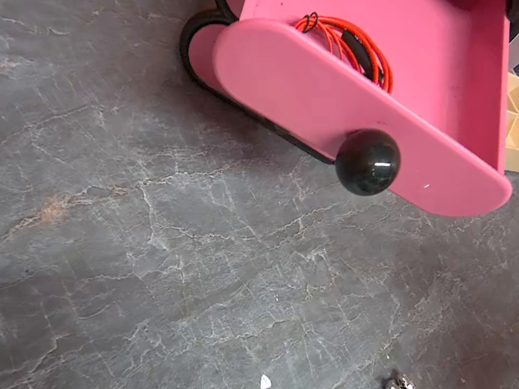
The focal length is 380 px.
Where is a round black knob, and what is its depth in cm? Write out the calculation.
Location: (369, 155)
Endpoints: (359, 131), (376, 193)
Apparent size = √((376 − 359)² + (193 − 131)²) = 64 px
True size ≈ 3.0 cm
Distance = focal length × true size ÷ apparent size = 380 × 3.0 ÷ 64 = 17.8 cm
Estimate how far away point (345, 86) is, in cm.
16.7
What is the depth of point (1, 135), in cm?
23.0
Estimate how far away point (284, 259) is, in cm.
29.9
